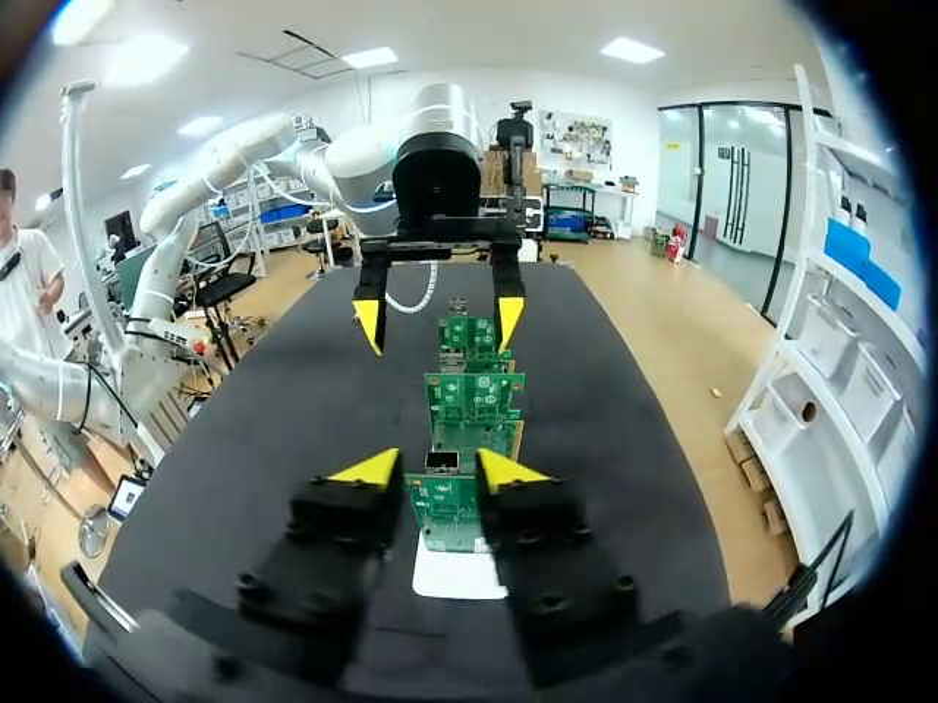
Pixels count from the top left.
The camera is 27.2 cm above the table.
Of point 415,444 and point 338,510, point 338,510 is higher.
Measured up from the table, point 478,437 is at 8.5 cm.
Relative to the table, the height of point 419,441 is 0.0 cm.
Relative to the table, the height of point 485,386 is 13.7 cm.
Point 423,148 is 28.5 cm above the table.
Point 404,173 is 26.7 cm above the table.
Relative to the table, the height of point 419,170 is 26.9 cm.
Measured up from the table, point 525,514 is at 19.6 cm.
